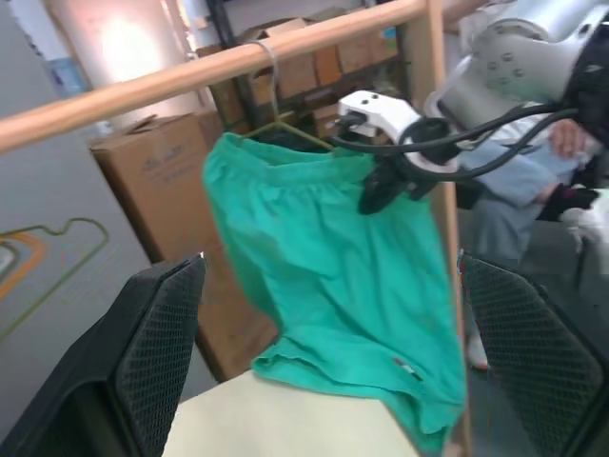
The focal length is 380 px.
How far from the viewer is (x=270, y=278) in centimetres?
43.5

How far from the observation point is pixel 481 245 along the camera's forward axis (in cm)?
102.5

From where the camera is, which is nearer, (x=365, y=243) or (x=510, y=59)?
(x=510, y=59)

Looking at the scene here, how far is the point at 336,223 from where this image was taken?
410 mm

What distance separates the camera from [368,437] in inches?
12.71

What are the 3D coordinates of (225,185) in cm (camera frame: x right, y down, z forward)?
(-8.8, -5.2, 42.1)

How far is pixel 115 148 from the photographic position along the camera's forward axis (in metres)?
0.941

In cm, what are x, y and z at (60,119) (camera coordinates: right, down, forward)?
(-21.5, -9.9, 32.7)

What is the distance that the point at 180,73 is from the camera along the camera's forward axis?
35.7 centimetres

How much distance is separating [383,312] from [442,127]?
20.7cm

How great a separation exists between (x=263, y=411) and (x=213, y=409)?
57 millimetres

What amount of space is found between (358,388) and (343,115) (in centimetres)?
26.4

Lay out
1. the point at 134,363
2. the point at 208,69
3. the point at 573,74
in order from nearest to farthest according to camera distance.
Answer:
the point at 134,363, the point at 573,74, the point at 208,69

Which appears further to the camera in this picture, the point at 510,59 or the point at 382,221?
the point at 382,221

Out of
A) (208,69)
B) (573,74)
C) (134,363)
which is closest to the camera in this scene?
(134,363)

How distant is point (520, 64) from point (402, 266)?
222mm

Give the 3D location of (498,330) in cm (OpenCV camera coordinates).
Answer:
(4.5, 2.3, 8.7)

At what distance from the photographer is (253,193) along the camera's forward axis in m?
0.416

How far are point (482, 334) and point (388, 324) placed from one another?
32.9 centimetres

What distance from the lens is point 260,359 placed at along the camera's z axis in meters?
0.416

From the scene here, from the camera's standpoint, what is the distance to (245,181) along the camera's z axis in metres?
0.420

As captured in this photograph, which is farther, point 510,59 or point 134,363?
point 510,59

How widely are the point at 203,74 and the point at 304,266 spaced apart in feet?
0.726
